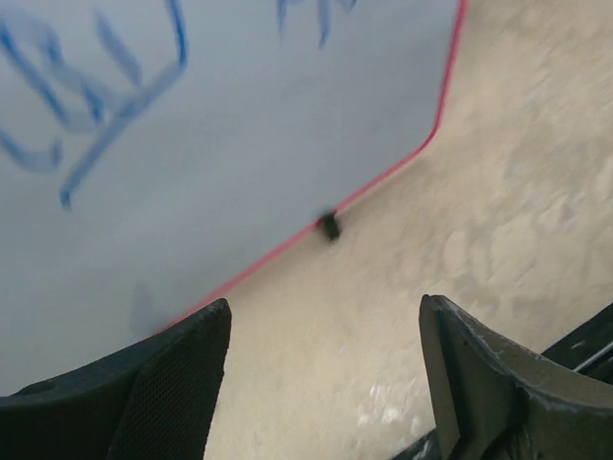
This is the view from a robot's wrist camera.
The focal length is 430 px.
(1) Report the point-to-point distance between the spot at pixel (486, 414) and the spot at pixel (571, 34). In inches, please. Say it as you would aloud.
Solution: eighteen inches
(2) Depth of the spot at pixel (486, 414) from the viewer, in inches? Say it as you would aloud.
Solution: four inches
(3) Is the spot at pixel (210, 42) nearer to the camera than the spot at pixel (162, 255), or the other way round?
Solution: the spot at pixel (210, 42)
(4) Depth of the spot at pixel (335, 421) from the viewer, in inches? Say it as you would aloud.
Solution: thirteen inches
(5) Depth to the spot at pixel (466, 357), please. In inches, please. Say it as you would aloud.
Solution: four inches
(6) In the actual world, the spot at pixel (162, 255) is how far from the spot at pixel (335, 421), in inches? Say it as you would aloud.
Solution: eight inches
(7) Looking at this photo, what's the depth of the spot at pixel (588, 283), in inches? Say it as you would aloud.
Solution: fourteen inches
